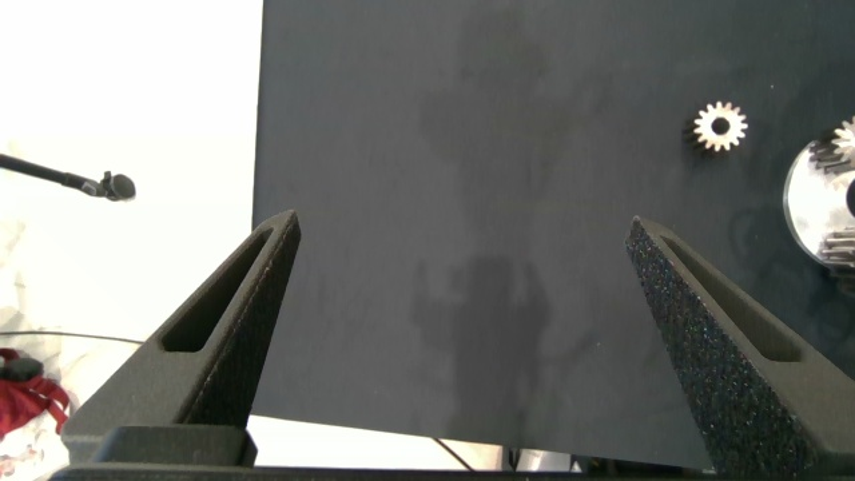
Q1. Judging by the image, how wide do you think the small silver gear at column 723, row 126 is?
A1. 4.0cm

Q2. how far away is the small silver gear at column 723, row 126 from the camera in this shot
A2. 37.5cm

